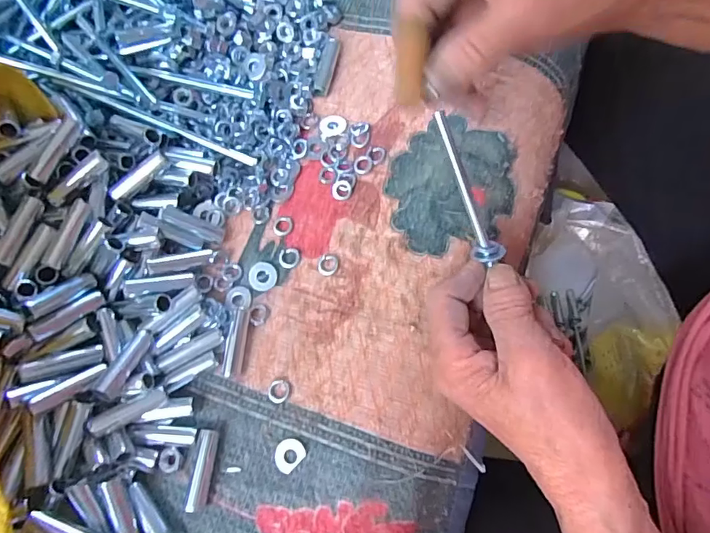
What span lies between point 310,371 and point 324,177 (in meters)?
0.132

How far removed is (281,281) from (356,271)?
0.163 ft

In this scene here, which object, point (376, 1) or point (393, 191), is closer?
point (393, 191)

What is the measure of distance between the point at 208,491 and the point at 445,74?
26.0 centimetres

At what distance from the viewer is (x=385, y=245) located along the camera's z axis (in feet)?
1.021

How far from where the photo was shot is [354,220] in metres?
0.321

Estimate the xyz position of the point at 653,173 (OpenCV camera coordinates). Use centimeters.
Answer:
(28.4, -8.8, 47.1)

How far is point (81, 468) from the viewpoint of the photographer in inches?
10.80

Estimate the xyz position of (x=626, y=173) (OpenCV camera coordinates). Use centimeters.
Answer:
(26.2, -9.0, 47.7)

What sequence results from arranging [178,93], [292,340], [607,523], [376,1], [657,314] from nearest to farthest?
[607,523]
[292,340]
[178,93]
[376,1]
[657,314]

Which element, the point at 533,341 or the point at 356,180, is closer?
the point at 533,341

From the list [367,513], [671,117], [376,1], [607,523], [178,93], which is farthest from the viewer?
[671,117]

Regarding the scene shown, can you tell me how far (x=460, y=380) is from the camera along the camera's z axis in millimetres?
238

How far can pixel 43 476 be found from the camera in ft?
0.825

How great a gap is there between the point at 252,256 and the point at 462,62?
0.574ft

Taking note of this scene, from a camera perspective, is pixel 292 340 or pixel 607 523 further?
pixel 292 340

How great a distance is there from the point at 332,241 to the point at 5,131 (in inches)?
8.08

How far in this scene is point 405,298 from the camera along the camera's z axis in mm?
298

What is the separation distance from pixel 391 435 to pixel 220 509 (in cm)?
10.5

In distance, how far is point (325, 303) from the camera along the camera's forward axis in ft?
1.006

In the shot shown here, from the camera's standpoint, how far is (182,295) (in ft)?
0.979

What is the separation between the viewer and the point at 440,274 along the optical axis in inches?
11.94

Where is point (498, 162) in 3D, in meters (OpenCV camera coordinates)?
(0.094, -0.069, 0.323)
